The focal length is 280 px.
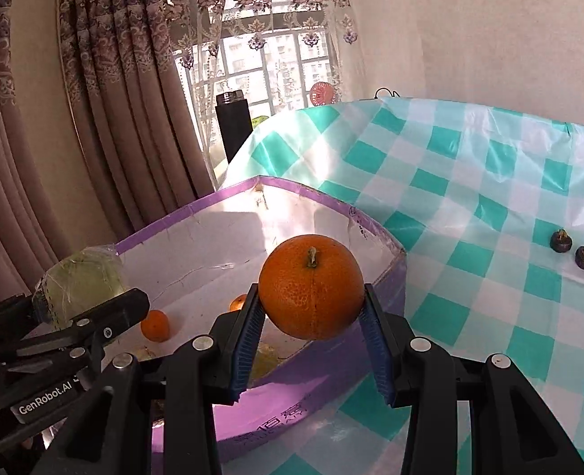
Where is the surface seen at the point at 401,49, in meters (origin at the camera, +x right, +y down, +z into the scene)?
(0.369, -0.651, 0.738)

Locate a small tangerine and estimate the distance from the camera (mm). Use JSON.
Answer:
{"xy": [155, 326], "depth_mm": 303}

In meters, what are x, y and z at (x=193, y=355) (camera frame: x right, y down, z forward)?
(-0.030, 0.035, 0.074)

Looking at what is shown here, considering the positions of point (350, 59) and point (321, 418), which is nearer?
point (321, 418)

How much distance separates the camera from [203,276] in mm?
382

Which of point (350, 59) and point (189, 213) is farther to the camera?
point (350, 59)

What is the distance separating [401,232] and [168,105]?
0.711 m

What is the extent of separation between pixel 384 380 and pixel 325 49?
1.373 m

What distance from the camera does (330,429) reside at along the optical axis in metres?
0.195

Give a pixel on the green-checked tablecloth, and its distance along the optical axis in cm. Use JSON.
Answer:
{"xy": [488, 308], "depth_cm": 24.6}

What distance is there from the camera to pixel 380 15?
0.733 m

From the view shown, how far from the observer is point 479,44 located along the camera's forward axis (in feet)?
2.031

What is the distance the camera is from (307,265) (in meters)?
0.101

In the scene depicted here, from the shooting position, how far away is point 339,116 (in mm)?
419

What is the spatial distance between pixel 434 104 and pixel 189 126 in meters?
0.663

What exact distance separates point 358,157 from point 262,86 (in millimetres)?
1003

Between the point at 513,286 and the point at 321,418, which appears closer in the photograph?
the point at 321,418

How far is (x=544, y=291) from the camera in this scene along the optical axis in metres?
0.228

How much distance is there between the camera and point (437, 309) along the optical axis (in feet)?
0.882
